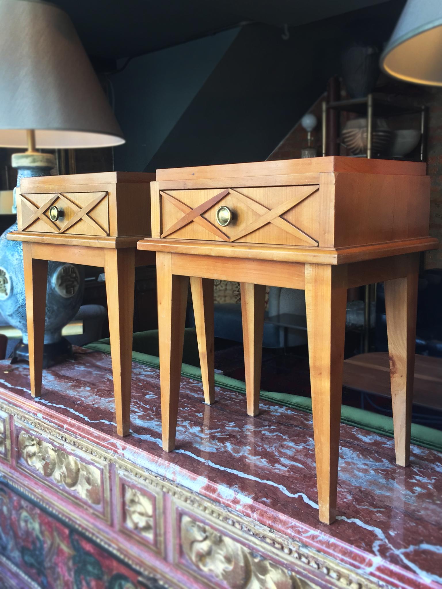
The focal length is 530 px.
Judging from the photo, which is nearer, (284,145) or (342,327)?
(342,327)

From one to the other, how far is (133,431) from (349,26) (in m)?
3.79

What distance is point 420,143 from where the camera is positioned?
157 inches

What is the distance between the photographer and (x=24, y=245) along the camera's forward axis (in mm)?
1386

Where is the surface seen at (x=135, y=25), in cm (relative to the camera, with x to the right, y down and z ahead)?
(-56, -176, 345)

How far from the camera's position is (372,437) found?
1.12 meters

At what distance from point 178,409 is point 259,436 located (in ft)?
0.81

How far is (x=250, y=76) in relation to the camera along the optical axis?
3893 millimetres

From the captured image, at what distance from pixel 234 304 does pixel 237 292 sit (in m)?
0.20

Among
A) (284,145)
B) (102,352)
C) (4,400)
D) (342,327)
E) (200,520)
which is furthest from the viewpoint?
(284,145)

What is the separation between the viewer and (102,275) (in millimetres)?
2676

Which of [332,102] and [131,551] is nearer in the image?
[131,551]

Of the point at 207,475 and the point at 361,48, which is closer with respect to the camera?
the point at 207,475

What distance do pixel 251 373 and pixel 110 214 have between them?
50 cm

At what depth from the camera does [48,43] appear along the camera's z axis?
136 centimetres

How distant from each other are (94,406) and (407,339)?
79 centimetres

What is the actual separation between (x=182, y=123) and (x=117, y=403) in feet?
10.2

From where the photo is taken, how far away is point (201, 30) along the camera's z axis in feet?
11.7

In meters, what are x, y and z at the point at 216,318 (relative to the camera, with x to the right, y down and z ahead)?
(-0.02, 0.09, 2.05)

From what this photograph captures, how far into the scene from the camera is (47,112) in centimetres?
131

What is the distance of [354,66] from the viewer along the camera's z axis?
12.1 feet

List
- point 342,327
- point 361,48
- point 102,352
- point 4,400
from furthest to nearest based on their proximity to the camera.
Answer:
point 361,48, point 102,352, point 4,400, point 342,327

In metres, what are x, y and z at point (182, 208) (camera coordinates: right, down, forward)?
(-0.07, -0.16, 0.99)
